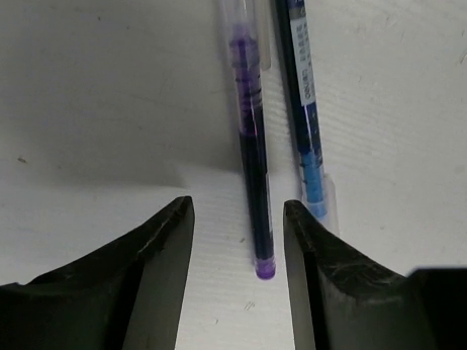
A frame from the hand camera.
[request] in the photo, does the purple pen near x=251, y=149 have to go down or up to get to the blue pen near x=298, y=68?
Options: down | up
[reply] up
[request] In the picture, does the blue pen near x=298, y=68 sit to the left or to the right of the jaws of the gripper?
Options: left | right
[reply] right
